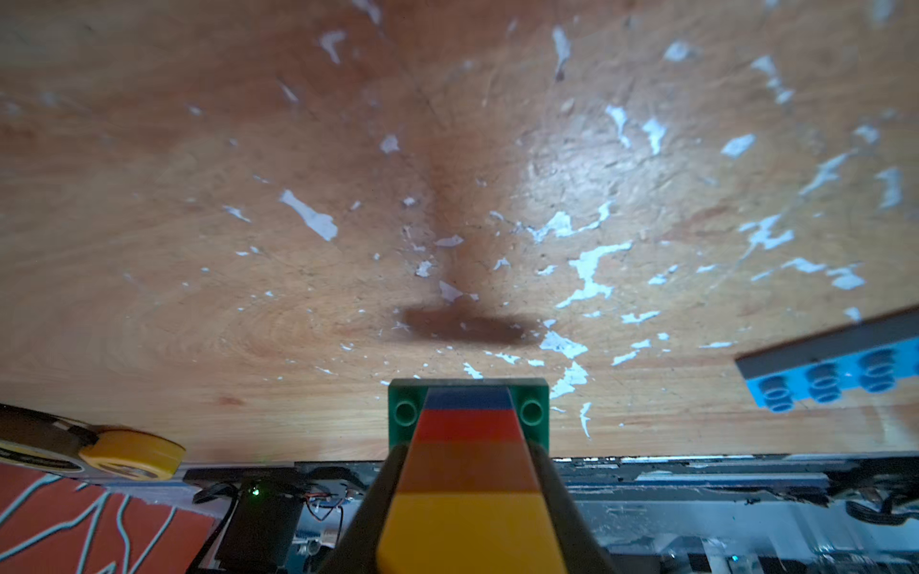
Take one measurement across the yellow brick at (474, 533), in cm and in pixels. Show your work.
Actual span ~ 3.2 cm
Edges: (382, 533), (554, 533)
Span in the image = 554 - 382 = 172 px
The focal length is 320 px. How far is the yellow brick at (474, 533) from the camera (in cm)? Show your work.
Distance from the camera = focal length * actual span / span in the image = 320 * 3.2 / 172 = 6.0 cm
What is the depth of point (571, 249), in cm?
10.7
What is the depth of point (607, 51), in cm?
6.9
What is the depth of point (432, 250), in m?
0.111
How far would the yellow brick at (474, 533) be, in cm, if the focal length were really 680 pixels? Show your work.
Distance from the camera = focal length * actual span / span in the image = 680 * 3.2 / 172 = 12.7 cm
